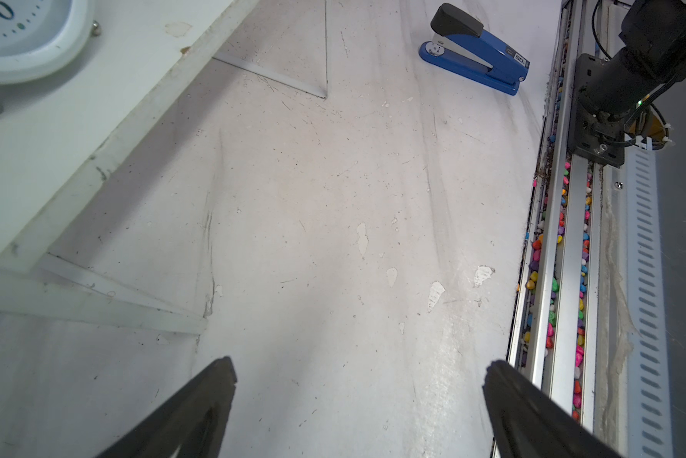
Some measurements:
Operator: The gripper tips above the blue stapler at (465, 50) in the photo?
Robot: No.
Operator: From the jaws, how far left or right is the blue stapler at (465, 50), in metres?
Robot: 0.146 metres right.
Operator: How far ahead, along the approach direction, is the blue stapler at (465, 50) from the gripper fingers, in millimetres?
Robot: 372 millimetres.
